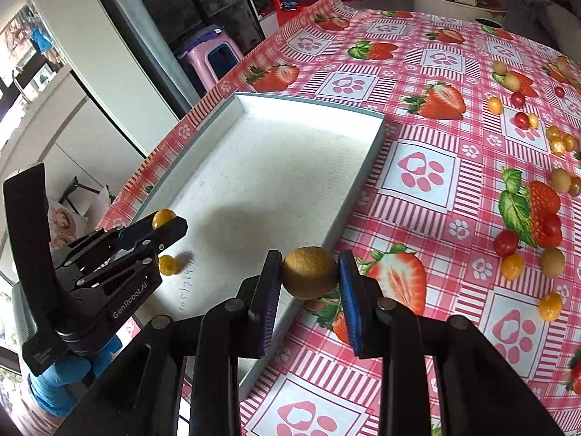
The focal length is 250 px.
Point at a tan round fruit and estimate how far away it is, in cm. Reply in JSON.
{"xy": [309, 270], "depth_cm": 10.4}
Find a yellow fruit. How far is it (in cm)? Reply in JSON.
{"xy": [164, 216], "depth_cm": 18.6}
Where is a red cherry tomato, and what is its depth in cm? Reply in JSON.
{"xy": [505, 245], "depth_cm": 14.6}
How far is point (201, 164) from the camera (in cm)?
29.7
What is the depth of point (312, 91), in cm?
33.0
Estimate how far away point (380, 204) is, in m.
0.21
